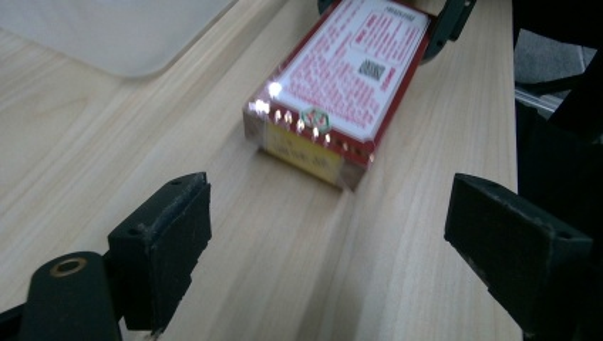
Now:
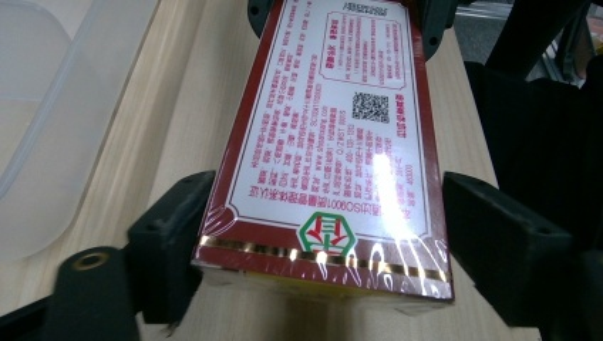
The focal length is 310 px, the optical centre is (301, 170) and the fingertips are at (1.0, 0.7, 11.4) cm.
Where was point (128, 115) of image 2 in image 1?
[226, 24]
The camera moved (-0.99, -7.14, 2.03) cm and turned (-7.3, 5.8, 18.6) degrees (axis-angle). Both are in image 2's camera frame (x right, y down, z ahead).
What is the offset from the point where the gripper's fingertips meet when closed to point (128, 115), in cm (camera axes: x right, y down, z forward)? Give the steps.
Same point in image 1: (226, 24)
Lens distortion: small
Corrected for the turn = (226, 24) rotated by (7.3, -5.8, -18.6) degrees = (131, 7)
Disparity in y = 7 − 115 = -108 px
Pixels from centre = 7 − 170 = -163 px
Depth = (focal length × move down − pixels from centre × move ahead) ÷ disparity = (310 × (-7.14) − (-163) × 2.03) ÷ (-108) = (-2213.4 − (-330.89)) ÷ (-108) = -1882.51 ÷ (-108) = 17.4 cm
Right of the camera = (x − centre x) × depth ÷ focal length = (128 − 301) × 17.4 ÷ 310 = -9.7 cm
Down from the camera = (y − centre y) × depth ÷ focal length = (115 − 170) × 17.4 ÷ 310 = -3.1 cm
From the fingertips = (right, down, depth) − fingertips = (-9.7, -3.1, 17.4) − (1.0, 0.7, 11.4) = (-10.7, -3.8, 6.0) cm
Between the fingers? no
